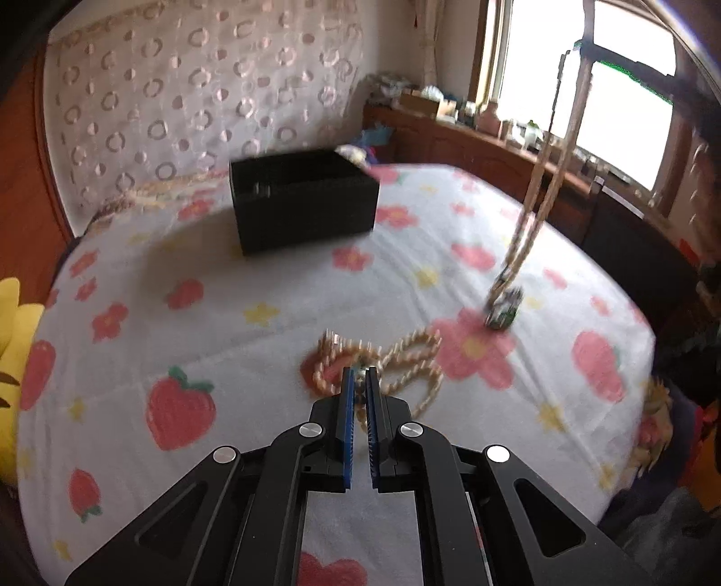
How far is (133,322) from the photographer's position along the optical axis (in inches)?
6.38

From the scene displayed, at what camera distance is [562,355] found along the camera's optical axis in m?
0.177

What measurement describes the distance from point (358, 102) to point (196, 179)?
148.5cm

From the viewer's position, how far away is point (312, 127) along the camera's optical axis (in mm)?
1761

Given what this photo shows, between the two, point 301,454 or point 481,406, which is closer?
point 301,454

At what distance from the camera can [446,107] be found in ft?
4.571

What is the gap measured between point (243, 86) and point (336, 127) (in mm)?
814

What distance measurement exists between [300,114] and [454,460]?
2.202 meters

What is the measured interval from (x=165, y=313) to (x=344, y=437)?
175mm

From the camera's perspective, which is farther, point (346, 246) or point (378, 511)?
point (346, 246)

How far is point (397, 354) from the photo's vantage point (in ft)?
0.553

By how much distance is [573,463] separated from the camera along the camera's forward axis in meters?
0.115

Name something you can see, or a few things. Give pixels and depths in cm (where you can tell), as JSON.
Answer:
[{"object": "pearl necklace", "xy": [397, 361]}, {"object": "black box", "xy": [302, 203], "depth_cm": 20.9}, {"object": "green pendant", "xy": [504, 311], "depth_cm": 18.8}]

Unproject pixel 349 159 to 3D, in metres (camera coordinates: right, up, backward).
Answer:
(-0.011, 0.156, -0.264)

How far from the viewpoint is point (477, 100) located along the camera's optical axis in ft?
4.676

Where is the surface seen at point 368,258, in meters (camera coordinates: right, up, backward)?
(0.007, 0.040, -0.234)

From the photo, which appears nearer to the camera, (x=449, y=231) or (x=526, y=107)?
(x=449, y=231)

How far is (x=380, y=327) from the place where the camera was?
183 millimetres
